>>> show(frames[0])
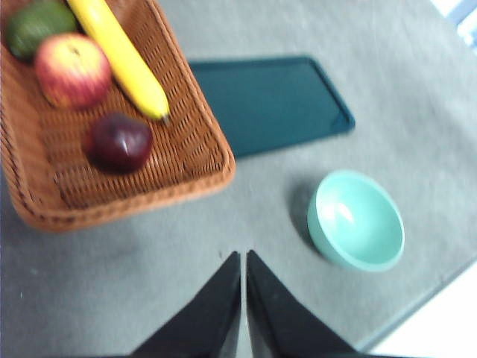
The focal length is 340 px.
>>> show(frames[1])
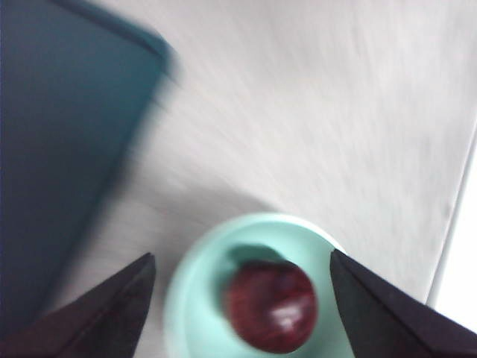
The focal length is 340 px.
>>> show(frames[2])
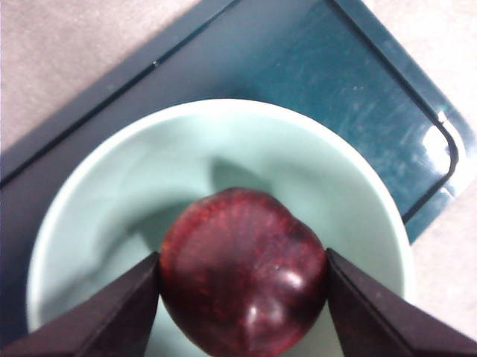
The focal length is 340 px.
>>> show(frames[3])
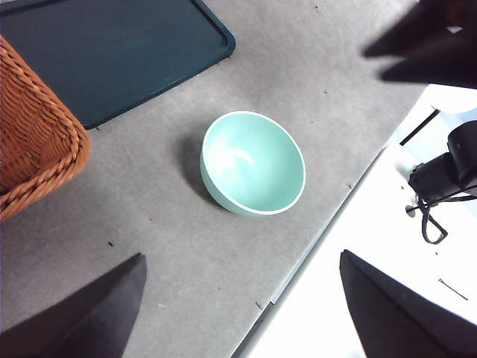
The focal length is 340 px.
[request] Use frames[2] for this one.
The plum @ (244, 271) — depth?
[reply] Approximately 3.9 in.
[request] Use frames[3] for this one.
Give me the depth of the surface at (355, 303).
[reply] Approximately 4.2 in.
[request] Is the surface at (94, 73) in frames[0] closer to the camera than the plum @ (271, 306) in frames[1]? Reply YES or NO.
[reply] NO.
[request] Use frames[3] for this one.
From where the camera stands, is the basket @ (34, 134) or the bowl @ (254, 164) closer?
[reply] The basket.
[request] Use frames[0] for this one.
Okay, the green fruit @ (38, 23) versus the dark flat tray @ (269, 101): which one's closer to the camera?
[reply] The green fruit.
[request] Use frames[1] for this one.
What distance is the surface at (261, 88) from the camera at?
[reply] Approximately 11.4 in.
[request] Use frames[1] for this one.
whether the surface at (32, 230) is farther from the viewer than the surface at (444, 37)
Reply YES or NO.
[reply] NO.
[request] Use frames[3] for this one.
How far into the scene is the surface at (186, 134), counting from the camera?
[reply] Approximately 15.6 in.
